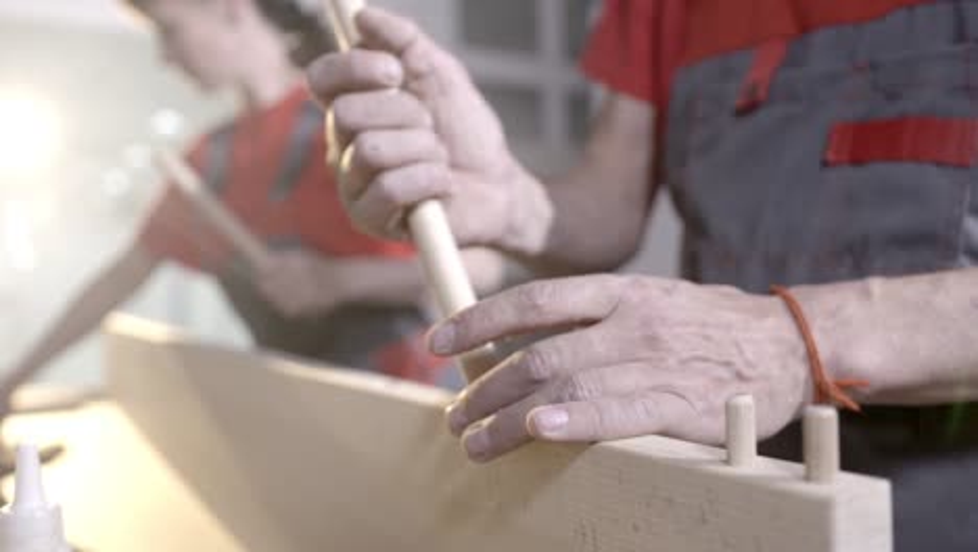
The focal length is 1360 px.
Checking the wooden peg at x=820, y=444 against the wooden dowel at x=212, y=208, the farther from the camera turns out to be the wooden dowel.
